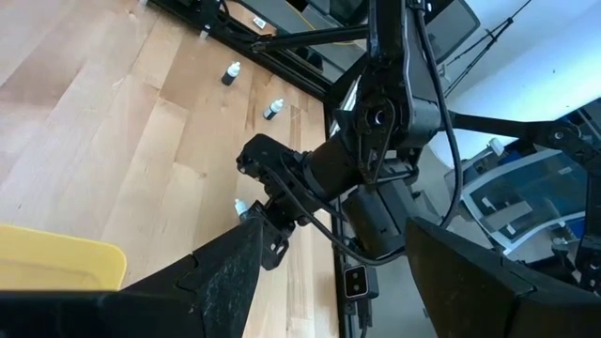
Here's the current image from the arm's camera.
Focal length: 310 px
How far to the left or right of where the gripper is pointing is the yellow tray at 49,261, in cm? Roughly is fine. left 25
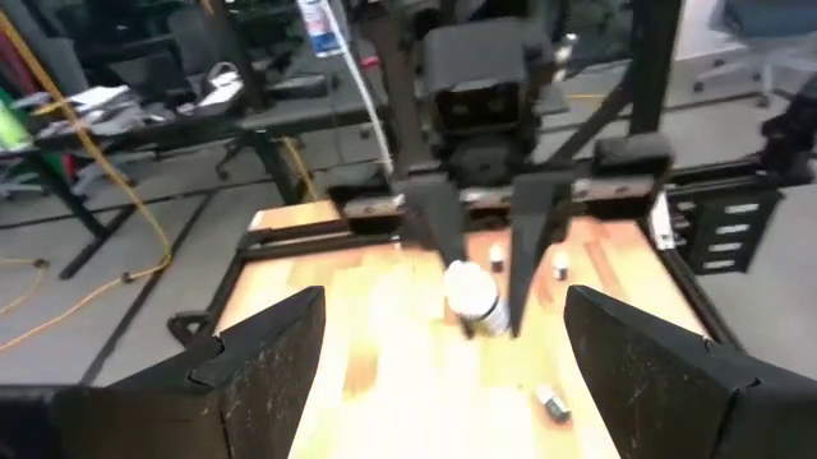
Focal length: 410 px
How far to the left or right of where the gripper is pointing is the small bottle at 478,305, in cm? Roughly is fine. right 2
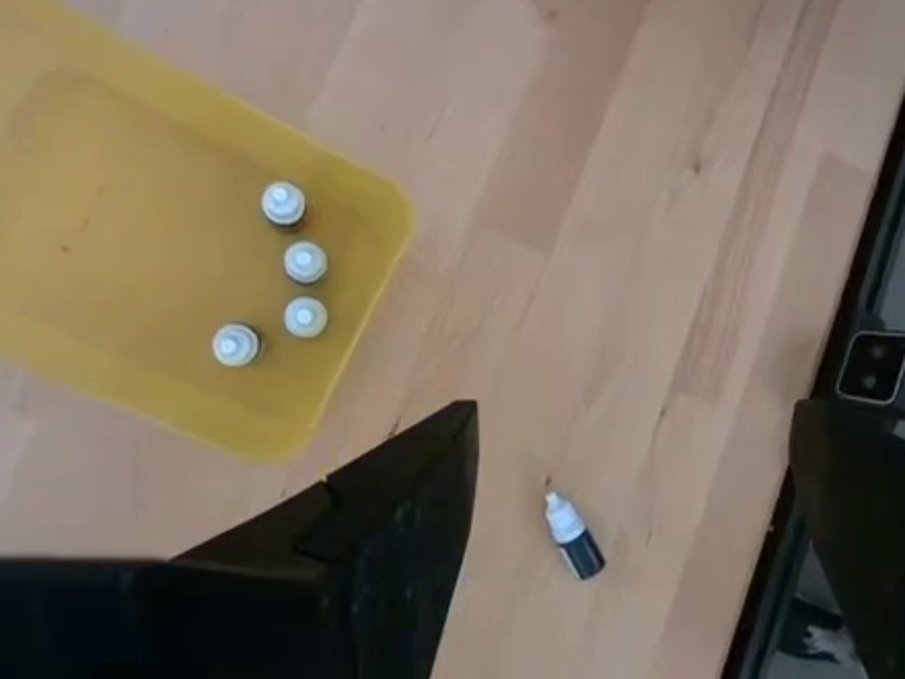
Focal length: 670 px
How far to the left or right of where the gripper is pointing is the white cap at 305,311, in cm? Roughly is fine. left 12
